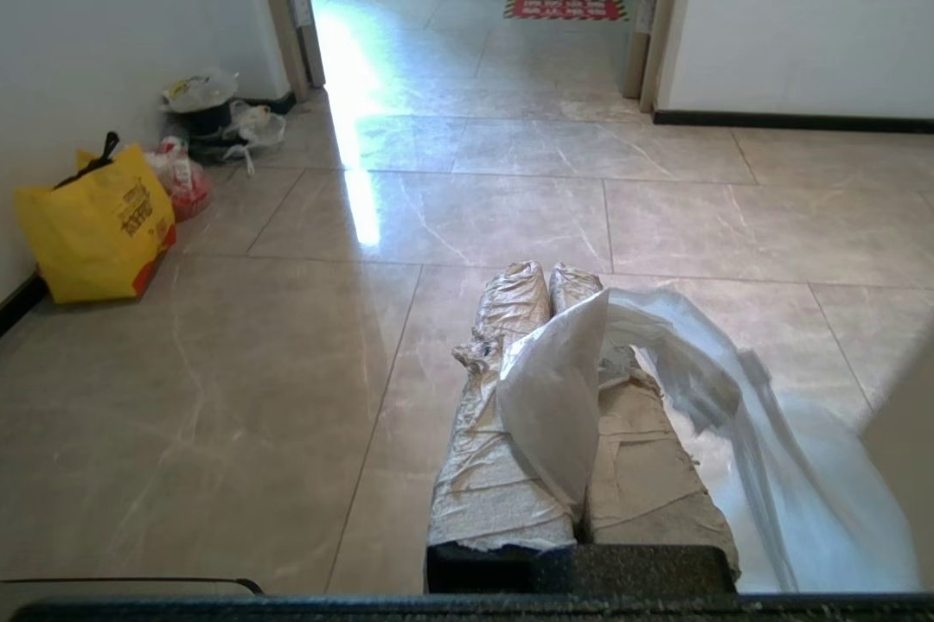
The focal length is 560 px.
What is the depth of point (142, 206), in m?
1.154
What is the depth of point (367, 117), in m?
1.819
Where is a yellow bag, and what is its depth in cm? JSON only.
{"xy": [98, 225], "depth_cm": 105.3}
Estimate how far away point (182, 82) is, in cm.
153.0
